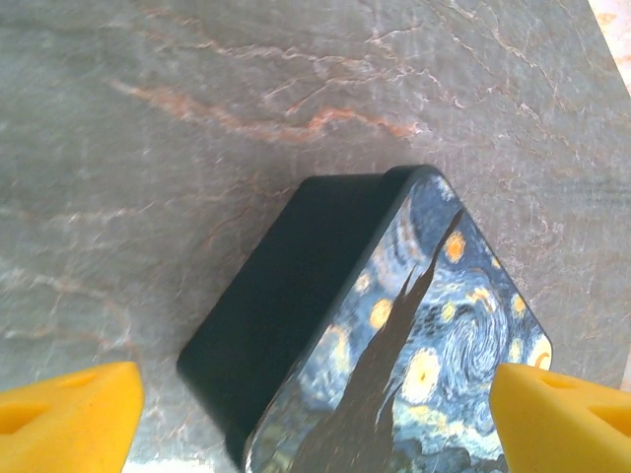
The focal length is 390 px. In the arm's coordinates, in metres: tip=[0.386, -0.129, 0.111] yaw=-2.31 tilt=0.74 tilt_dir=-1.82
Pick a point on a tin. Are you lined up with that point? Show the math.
Tin: at (296, 296)
Where the gripper would land if lowered vertically: (178, 295)
Error right in the image ≈ 0.026 m
Error up in the image ≈ 0.006 m
Image right, in the arm's axes = (cos(yaw), sin(yaw)) = (cos(-2.31), sin(-2.31)) = (-0.674, -0.739)
Image up, in the arm's axes = (-sin(yaw), cos(yaw)) = (0.739, -0.674)
Move = error right · image right + error up · image up = 0.026 · (-0.674, -0.739) + 0.006 · (0.739, -0.674) = (-0.013, -0.023) m
New position = tip + move = (0.386, -0.129) + (-0.013, -0.023) = (0.373, -0.152) m
Distance to move = √((-0.013)² + (-0.023)²) = 0.026 m
Lined up (within 0.02 m)? 0.026 ≥ 0.02, so no
